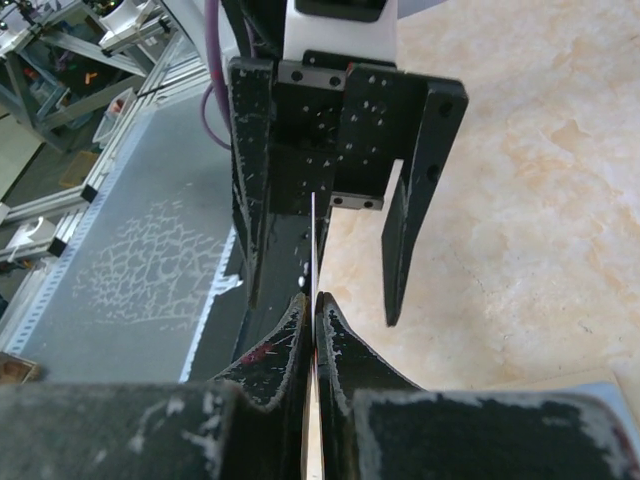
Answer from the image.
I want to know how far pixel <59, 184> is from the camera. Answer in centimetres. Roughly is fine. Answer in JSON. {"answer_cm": 337}
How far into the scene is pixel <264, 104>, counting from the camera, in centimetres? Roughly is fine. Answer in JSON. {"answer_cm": 21}
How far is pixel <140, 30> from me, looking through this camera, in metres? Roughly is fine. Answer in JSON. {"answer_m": 1.24}
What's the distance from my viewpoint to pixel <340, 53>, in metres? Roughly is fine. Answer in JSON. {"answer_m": 0.22}
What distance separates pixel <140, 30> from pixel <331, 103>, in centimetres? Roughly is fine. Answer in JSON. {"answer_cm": 125}
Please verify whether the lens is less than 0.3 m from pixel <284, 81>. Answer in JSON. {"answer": true}
